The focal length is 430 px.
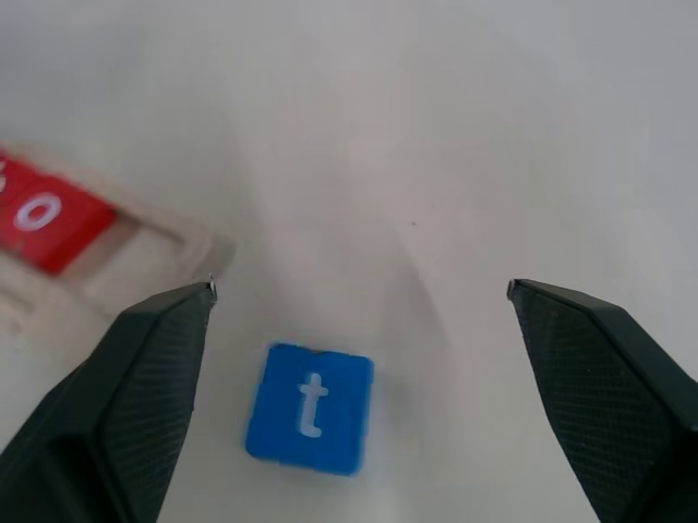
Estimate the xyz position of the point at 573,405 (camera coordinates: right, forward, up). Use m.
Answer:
(0.041, 0.076, -0.026)

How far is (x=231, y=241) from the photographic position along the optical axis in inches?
6.64

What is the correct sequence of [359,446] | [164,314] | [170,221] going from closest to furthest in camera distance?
[164,314] < [359,446] < [170,221]

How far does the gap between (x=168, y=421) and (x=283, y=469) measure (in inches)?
2.51

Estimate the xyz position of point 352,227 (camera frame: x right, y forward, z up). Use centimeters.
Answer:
(0.4, 17.0, 1.3)

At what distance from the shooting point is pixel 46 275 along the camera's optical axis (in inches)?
6.01

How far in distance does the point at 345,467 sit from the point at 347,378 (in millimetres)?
24

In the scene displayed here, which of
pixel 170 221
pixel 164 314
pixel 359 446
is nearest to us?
pixel 164 314

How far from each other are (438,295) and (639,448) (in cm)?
9.5

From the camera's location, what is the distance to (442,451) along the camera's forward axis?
12.8 centimetres

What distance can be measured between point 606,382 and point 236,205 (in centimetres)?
14.4

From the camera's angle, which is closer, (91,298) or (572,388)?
(572,388)

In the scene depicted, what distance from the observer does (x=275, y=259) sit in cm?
16.4

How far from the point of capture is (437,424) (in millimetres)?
132

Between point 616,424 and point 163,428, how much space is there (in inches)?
2.87

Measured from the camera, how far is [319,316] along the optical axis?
0.154m

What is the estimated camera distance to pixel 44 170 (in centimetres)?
17.2

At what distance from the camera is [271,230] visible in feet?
0.560

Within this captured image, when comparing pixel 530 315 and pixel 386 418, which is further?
pixel 386 418

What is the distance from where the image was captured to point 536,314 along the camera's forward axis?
0.092 metres

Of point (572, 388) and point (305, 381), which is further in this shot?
point (305, 381)

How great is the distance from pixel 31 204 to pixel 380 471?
15.8 cm

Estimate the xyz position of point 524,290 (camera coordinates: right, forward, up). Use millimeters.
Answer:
(42, 99, -7)
